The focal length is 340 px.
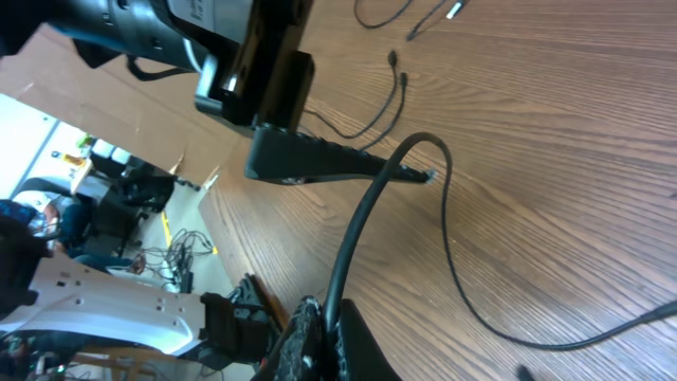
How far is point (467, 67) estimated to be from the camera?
1.771 ft

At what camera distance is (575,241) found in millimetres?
351

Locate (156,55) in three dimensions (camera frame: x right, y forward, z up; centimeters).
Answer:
(-8.5, 16.2, 6.4)

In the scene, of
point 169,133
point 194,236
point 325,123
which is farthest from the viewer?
point 194,236

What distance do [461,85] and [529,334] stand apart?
361 millimetres

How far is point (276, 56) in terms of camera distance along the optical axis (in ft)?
0.526

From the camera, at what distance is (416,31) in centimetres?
65.8

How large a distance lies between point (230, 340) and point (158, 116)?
614mm

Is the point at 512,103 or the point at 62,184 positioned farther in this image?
the point at 62,184

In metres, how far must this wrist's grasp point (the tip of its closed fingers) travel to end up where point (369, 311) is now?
0.410

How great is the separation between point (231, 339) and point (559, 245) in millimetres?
427

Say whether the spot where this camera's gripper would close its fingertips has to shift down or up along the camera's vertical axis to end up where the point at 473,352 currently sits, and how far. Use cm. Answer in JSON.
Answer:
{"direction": "down", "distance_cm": 14.4}

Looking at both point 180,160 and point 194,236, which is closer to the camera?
point 180,160

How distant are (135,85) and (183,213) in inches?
92.61

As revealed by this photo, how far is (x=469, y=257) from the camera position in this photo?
0.417 m

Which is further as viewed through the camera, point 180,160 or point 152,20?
point 180,160

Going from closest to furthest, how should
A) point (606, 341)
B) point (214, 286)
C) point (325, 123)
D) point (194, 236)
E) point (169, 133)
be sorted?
point (606, 341) < point (325, 123) < point (169, 133) < point (214, 286) < point (194, 236)

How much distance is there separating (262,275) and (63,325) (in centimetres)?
35.5

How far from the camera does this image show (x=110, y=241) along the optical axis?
3.293 m

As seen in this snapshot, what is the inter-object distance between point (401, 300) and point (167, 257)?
108.57 inches

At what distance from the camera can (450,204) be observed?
0.464 meters

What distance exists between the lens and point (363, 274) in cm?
51.3

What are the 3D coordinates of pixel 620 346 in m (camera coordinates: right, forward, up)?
(0.251, 0.299, -0.139)

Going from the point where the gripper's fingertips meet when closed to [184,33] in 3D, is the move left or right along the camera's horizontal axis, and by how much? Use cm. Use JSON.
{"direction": "left", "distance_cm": 6.3}

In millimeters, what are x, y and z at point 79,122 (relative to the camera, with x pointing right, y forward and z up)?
(-578, 769, 151)

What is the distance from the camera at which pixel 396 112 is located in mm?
604

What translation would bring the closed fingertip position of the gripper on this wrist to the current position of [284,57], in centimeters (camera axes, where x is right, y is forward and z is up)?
(-2.5, 7.2, 9.9)
